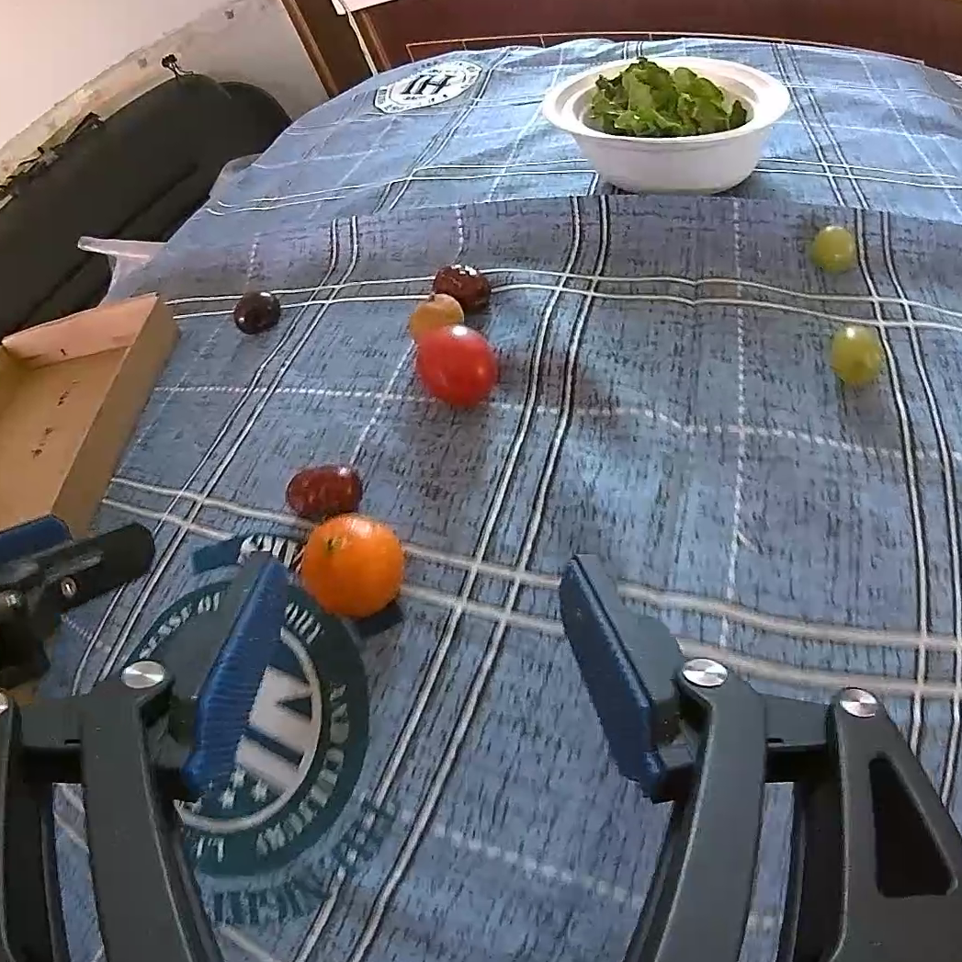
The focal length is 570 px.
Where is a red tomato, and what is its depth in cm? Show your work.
Location: (453, 358)
Edge pixels: (448, 327), (464, 406)
Size in the image = √((464 − 448)² + (406 − 327)²) = 81 px
True size ≈ 3.3 cm
Depth = focal length × true size ÷ size in the image = 570 × 3.3 ÷ 81 = 23.2 cm
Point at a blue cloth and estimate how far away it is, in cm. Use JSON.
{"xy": [448, 843], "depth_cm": 12.6}
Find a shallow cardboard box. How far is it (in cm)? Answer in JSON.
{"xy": [35, 441], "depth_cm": 33.8}
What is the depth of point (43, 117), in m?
1.039
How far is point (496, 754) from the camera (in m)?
0.141
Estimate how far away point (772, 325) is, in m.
0.204
